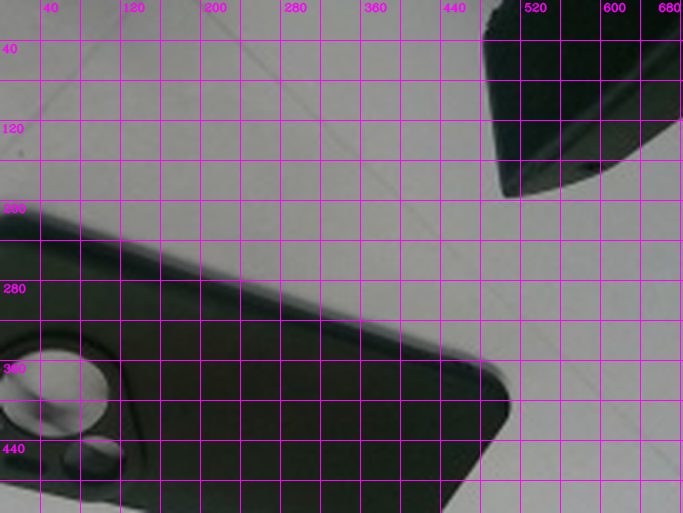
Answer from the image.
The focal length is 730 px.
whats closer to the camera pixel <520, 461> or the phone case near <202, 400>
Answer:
phone case near <202, 400>
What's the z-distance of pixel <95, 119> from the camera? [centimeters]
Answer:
16.7
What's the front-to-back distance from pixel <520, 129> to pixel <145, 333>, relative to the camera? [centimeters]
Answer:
9.8
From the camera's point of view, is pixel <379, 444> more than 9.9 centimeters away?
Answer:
Yes
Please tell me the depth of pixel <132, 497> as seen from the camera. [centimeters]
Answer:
21.1
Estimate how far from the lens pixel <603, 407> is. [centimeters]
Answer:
25.9
